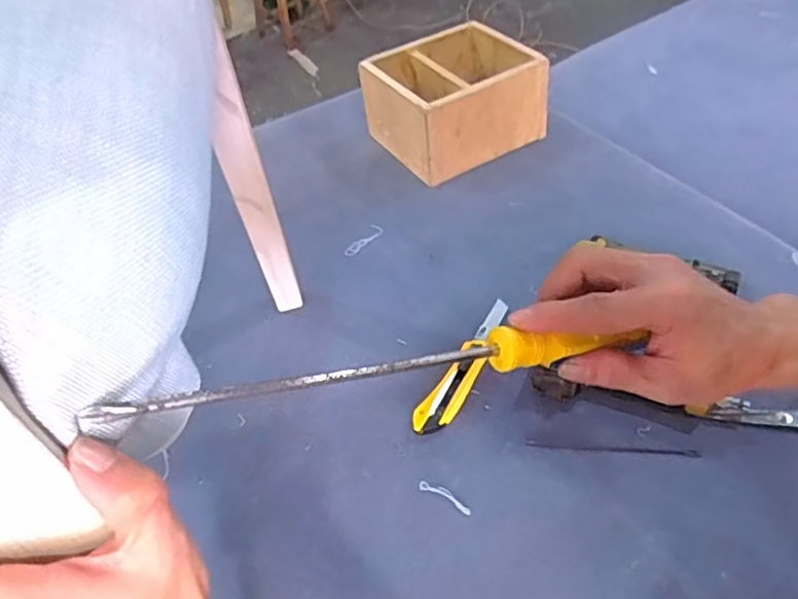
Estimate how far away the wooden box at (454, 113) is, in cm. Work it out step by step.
Edge pixels: (368, 129), (549, 64)
Real size across the line of sight: about 30.9 cm
Apparent size = sqrt((549 - 368)^2 + (129 - 64)^2) = 192 px
Focal length: about 640 px
Distance from the camera = focal length * real size / apparent size = 640 * 30.9 / 192 = 103.0 cm
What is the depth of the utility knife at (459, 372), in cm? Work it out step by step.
Edge pixels: (508, 307), (415, 432)
Real size across the line of sight: about 17.6 cm
Apparent size = sqrt((508 - 415)^2 + (432 - 307)^2) = 156 px
Distance from the camera = focal length * real size / apparent size = 640 * 17.6 / 156 = 72.2 cm
